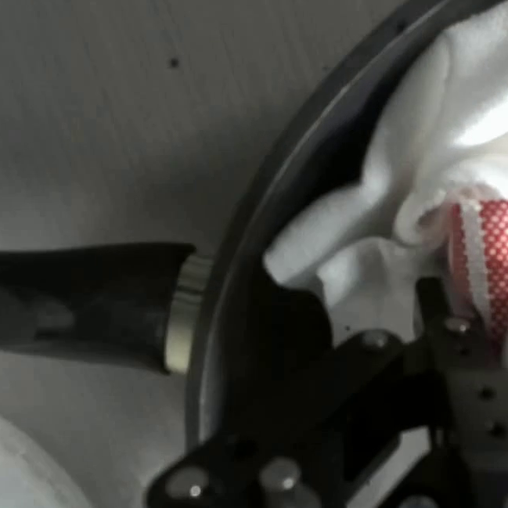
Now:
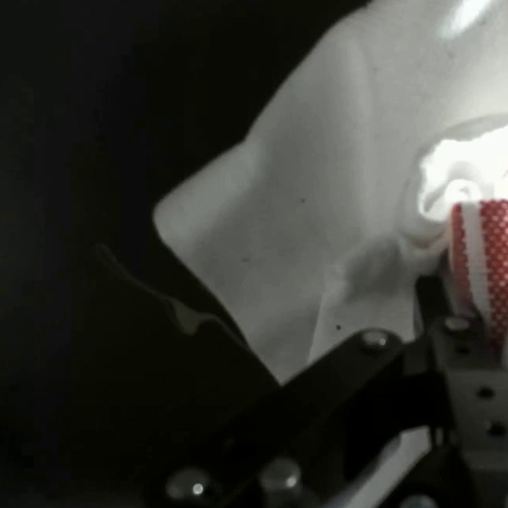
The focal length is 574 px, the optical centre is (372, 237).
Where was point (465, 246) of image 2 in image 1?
moved
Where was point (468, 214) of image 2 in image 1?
moved
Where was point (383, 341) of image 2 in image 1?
on the gripper
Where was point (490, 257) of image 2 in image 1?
moved
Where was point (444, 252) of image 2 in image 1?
moved
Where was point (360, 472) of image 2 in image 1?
on the gripper
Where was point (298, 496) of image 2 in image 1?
on the gripper
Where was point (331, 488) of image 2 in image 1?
on the gripper
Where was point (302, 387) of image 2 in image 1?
on the gripper
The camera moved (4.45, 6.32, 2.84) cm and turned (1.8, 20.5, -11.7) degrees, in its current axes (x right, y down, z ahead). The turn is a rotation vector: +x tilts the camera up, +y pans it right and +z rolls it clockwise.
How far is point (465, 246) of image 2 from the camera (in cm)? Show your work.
Same point in image 1: it moved, so can't triangulate
Depth by eye ≈ 13.9 cm
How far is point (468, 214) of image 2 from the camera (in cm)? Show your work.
Same point in image 1: it moved, so can't triangulate
Depth by eye ≈ 13.9 cm
